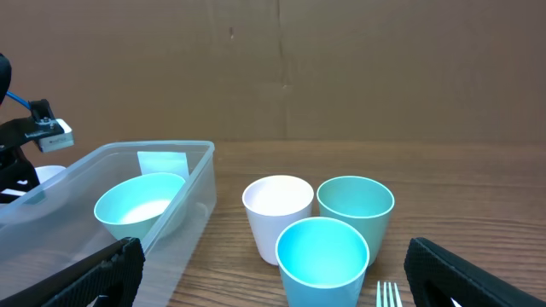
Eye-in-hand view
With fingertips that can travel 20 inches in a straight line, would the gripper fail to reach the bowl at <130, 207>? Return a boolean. False
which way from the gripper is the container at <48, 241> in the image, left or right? Left
